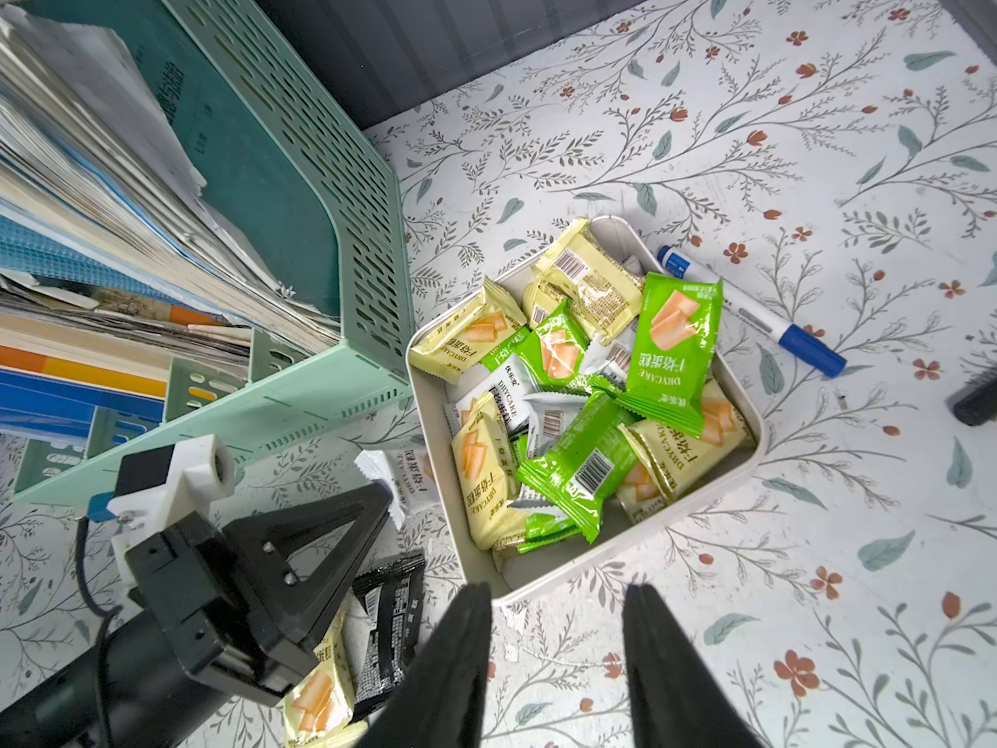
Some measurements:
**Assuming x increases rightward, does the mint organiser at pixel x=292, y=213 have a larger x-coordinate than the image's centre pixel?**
no

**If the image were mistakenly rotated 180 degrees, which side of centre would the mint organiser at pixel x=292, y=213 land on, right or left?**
right

